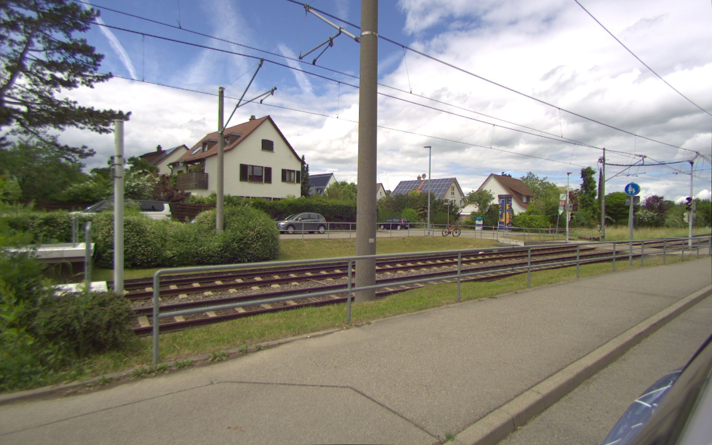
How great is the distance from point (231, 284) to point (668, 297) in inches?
396

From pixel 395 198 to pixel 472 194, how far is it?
375 inches

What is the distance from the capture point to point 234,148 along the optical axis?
3170cm

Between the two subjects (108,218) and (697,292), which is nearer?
(697,292)

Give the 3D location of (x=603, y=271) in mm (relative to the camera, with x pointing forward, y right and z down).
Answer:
(10145, 6958, 1403)

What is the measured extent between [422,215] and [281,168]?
1901 cm

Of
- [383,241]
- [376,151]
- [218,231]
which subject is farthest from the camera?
[383,241]

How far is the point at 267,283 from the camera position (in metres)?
11.3

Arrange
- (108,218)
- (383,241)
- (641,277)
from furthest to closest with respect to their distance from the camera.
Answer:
(383,241)
(108,218)
(641,277)

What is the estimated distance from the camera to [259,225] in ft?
52.2

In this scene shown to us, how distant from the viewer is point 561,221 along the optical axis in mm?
35799

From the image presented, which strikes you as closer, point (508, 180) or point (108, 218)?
point (108, 218)

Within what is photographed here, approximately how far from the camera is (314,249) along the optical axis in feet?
63.6

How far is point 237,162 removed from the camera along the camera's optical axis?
1254 inches

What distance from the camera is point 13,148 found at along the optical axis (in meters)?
22.0

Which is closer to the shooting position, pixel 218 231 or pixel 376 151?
pixel 376 151

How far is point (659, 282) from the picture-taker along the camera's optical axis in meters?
8.22

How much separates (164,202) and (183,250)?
8042mm

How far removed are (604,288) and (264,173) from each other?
29917 mm

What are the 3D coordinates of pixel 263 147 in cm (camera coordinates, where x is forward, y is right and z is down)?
(3372, -806, -626)

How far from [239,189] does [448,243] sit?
18428 mm

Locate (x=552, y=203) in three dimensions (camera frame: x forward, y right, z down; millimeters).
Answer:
(43572, 23827, -1677)

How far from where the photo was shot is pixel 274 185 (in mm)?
34681
